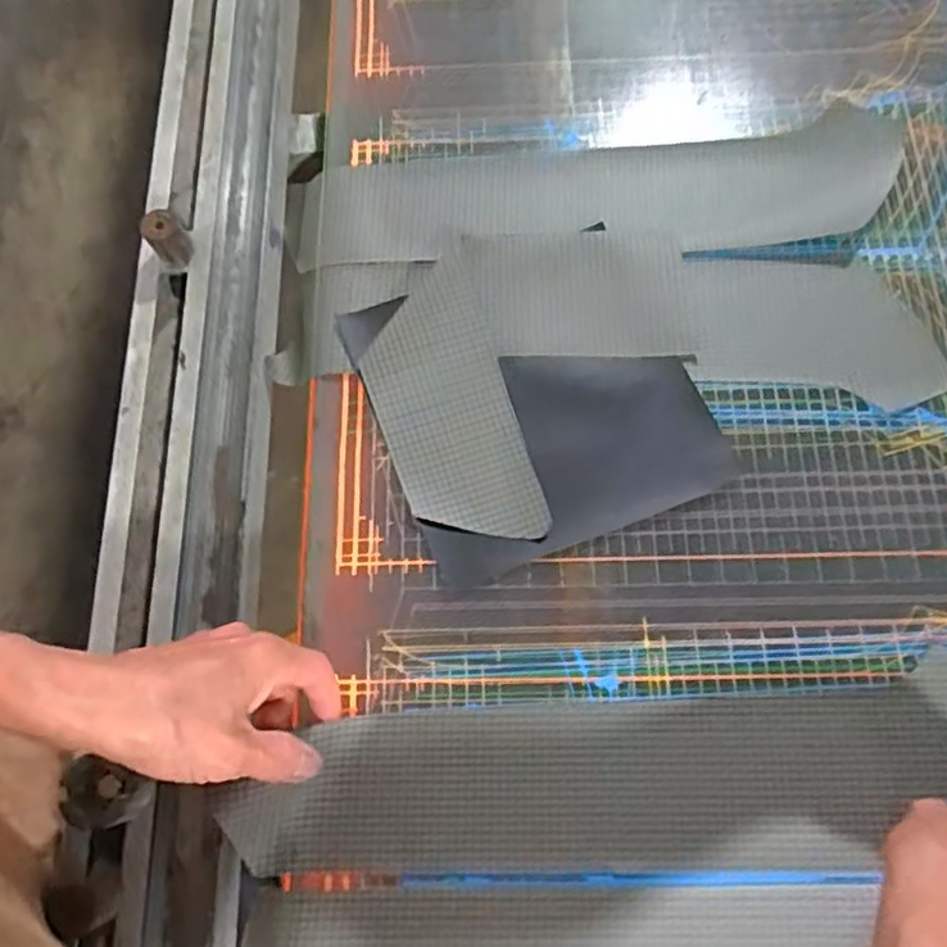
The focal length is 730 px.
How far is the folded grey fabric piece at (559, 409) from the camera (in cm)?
47.4
